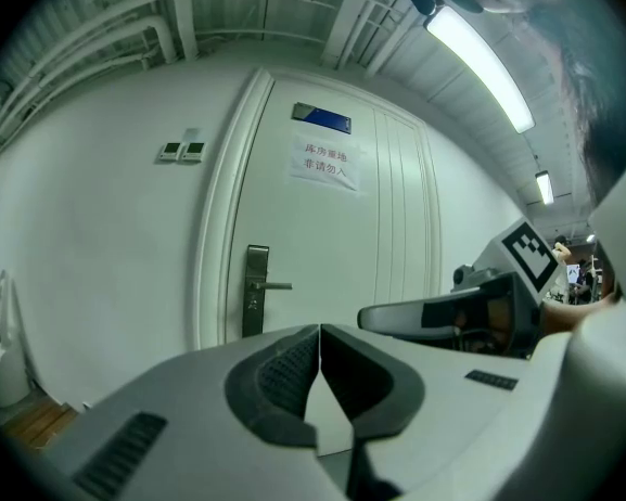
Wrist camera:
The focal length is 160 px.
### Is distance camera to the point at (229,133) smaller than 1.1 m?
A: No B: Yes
B: Yes

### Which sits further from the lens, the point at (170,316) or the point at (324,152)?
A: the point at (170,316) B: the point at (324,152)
B: the point at (324,152)

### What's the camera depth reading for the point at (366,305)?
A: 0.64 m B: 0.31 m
A: 0.64 m

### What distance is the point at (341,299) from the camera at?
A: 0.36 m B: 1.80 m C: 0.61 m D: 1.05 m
C: 0.61 m

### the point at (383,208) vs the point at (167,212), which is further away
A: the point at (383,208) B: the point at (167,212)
A: the point at (383,208)

